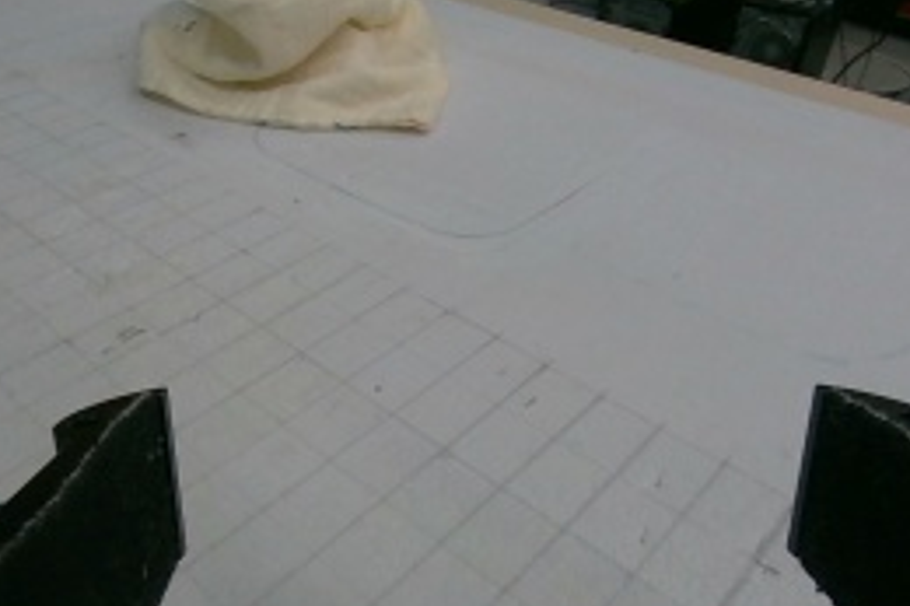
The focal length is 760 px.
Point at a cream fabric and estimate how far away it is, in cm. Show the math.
Location: (299, 54)
Endpoints: (141, 54), (439, 54)
Size in the image = 439 - 141 = 298 px
True size ≈ 15.2 cm
Distance from the camera = focal length × true size / size in the image = 760 × 15.2 / 298 = 38.8 cm
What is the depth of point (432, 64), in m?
0.391
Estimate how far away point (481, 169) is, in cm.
32.3
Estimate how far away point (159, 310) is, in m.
0.250
